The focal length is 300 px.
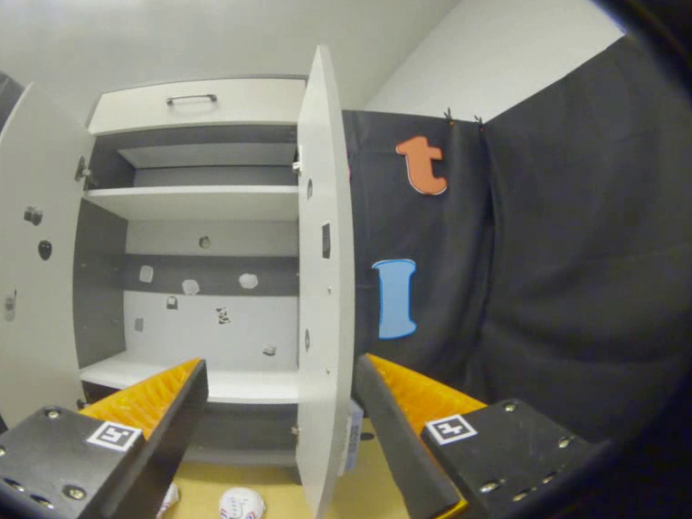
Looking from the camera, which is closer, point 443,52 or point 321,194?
point 321,194

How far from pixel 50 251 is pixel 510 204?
1381 millimetres

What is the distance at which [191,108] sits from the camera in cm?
46.6

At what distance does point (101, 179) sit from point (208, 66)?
6.005 feet

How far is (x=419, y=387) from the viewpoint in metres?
0.124

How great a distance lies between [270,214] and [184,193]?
248 mm

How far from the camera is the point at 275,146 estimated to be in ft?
2.058

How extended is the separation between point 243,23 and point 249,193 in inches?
68.22

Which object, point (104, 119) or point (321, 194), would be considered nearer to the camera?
point (321, 194)

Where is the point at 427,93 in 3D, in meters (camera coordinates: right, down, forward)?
(0.619, -1.210, 1.588)

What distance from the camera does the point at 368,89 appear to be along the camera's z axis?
90.39 inches

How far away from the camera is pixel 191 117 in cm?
46.5

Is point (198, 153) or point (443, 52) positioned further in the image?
point (443, 52)

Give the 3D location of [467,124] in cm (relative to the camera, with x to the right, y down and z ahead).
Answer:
(61.4, -68.7, 114.8)

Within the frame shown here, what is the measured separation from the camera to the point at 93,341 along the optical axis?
0.455m

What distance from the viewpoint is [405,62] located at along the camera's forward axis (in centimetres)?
179.7

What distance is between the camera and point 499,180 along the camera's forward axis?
1055mm
